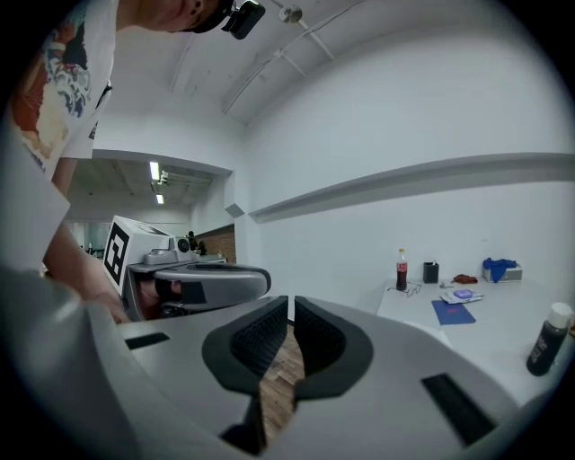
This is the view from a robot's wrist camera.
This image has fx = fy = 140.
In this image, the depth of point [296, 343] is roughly 1.200 meters.
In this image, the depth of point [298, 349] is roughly 1.109 meters.
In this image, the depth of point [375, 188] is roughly 0.935 meters.
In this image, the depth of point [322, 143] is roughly 1.074 meters.
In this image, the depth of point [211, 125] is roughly 1.585 meters.
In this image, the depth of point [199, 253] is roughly 3.199 meters.
